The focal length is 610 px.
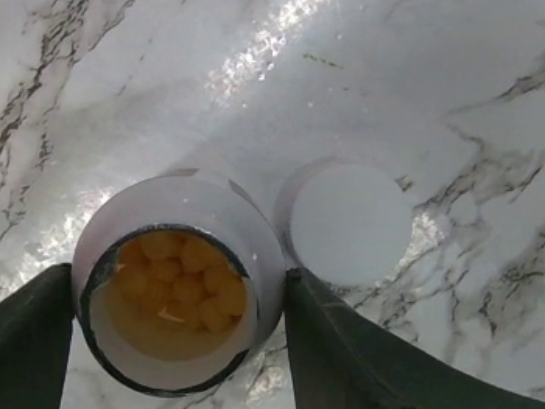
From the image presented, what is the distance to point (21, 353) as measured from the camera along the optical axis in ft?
0.33

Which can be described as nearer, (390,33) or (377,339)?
(377,339)

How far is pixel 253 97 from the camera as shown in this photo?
20.0 centimetres

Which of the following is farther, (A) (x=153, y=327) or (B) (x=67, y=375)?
(B) (x=67, y=375)

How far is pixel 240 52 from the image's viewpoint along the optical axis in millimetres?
198

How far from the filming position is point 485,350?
214mm

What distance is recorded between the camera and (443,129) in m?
0.21

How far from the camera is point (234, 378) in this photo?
208mm

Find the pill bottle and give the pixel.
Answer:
(170, 198)

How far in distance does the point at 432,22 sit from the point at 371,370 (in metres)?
0.15

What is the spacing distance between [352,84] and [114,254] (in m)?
0.11

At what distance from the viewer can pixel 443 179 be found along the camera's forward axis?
8.18 inches

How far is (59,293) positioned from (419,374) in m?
0.08

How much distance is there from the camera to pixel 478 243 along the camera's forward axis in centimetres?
21.1

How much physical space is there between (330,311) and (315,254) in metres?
0.09

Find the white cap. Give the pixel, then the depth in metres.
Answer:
(349, 223), 0.201 metres

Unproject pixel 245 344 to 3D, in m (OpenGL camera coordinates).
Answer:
(-0.006, -0.030, -0.132)

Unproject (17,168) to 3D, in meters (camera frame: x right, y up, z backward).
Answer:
(-0.085, 0.012, -0.195)

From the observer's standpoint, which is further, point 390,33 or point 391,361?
point 390,33
